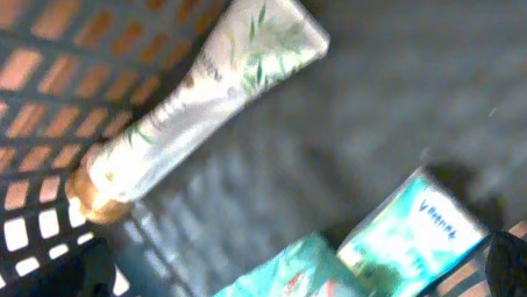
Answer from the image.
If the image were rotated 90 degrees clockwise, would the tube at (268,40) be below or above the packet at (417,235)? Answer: above
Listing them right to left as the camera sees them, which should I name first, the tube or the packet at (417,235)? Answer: the packet
